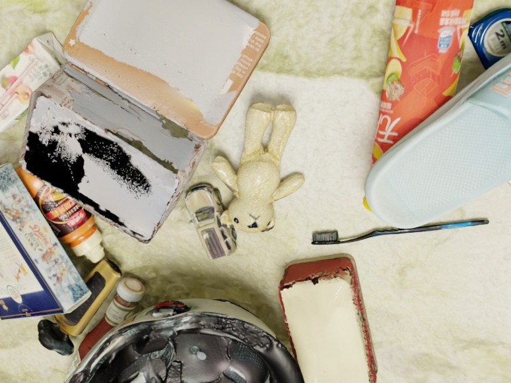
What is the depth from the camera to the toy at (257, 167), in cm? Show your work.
Opposite edges: (257, 102), (257, 232)
Actual size across the line of sight: about 14.0 cm
Size in pixels = 232 - 102 = 130 px
Focal length: about 610 px
Distance = focal length * actual size / size in pixels = 610 * 14.0 / 130 = 65.7 cm
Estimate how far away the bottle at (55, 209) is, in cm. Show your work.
Opposite edges: (16, 170), (104, 254)
Actual size across the line of sight: about 14.9 cm
Size in pixels = sqrt((104 - 16)^2 + (254 - 170)^2) = 122 px
Distance = focal length * actual size / size in pixels = 610 * 14.9 / 122 = 74.5 cm
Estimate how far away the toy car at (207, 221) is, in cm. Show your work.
Opposite edges: (195, 184), (226, 256)
Actual size across the line of sight: about 9.1 cm
Size in pixels = sqrt((226 - 195)^2 + (256 - 184)^2) = 78 px
Distance = focal length * actual size / size in pixels = 610 * 9.1 / 78 = 71.2 cm
